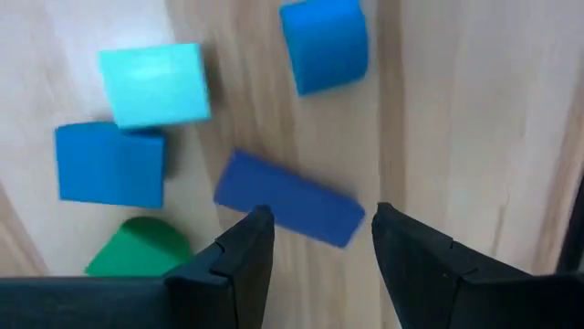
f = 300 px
Please estimate the fingertips' distance from the teal cube.
Answer:
0.080 m
How should I move — left/right, up/down — so the gripper aims at the green block?
Answer:
left: 0.080 m, down: 0.024 m
How far the fingers are from the dark blue bar?
Answer:
0.041 m
How far should the end effector advance along its axis to be level with the green block?
Answer:
0.014 m
